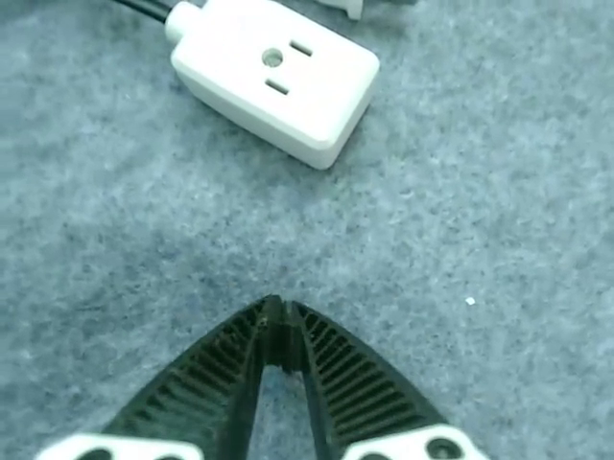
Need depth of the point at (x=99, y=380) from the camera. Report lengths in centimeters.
~12.5 centimeters

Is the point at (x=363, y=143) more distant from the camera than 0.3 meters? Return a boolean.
false

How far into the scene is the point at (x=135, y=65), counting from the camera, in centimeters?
~14.1 centimeters

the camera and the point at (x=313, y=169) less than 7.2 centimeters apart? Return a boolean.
false

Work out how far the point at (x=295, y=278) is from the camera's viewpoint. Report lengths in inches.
~5.3 inches

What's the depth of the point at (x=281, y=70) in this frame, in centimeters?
~11.7 centimeters

